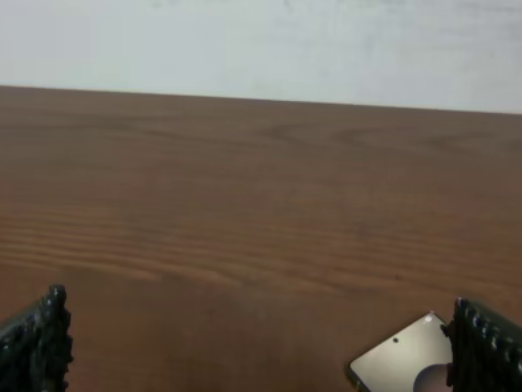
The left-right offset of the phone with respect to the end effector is 7.5 centimetres right.
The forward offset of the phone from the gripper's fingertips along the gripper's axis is 10.5 centimetres.
